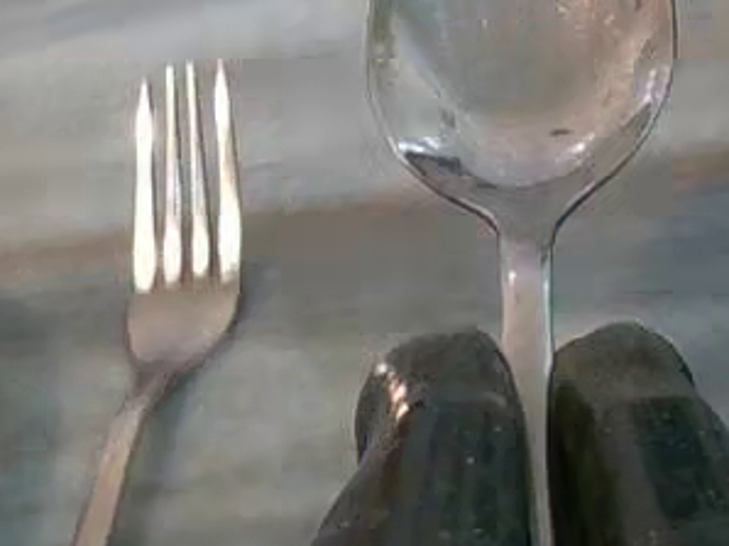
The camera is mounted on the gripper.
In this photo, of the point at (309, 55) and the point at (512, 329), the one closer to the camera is the point at (512, 329).
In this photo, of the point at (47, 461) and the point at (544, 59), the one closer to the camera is the point at (544, 59).
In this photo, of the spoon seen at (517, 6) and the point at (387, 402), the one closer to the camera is the point at (387, 402).
